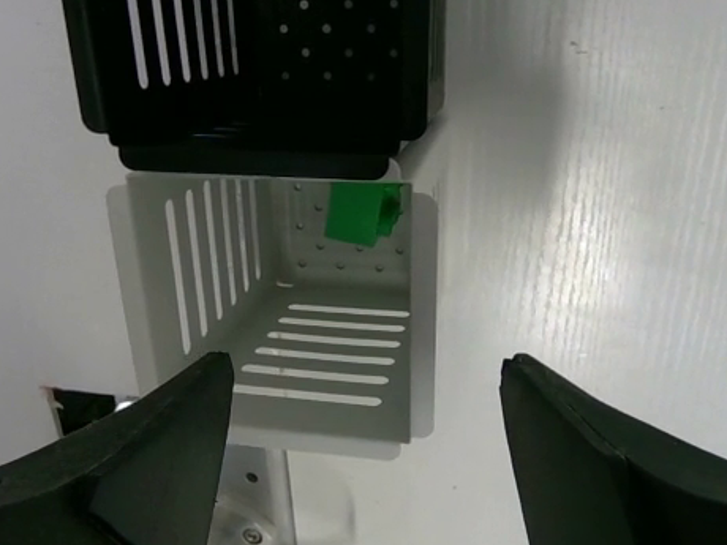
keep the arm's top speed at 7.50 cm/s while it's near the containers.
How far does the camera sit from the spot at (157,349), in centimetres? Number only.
18.0

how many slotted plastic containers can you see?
there are two of them.

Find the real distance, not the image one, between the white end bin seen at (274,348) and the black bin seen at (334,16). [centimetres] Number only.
12.5

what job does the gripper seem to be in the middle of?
moving a block in or out of a bin

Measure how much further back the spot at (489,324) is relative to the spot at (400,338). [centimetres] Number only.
3.9

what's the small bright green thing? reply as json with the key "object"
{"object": "toy block"}

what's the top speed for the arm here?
7.50 cm/s

